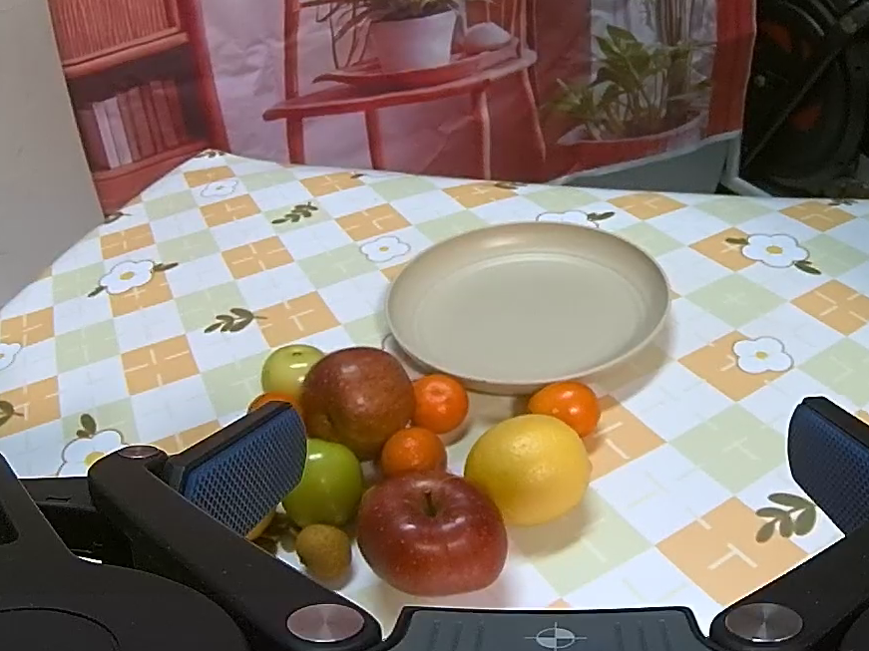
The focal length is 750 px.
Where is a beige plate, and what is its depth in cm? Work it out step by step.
Location: (517, 305)
Edges: (397, 340), (657, 266)
Size in the image = √((657 − 397)² + (340 − 266)²) = 270 px
Real size ≈ 19.6 cm
Depth = focal length × real size / size in the image = 750 × 19.6 / 270 = 54.4 cm
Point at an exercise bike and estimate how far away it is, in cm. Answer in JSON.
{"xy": [843, 89], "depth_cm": 141.7}
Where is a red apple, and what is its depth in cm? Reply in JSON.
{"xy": [428, 529], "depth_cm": 30.9}
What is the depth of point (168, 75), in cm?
94.8
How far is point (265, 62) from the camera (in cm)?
102.5
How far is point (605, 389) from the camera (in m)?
0.47
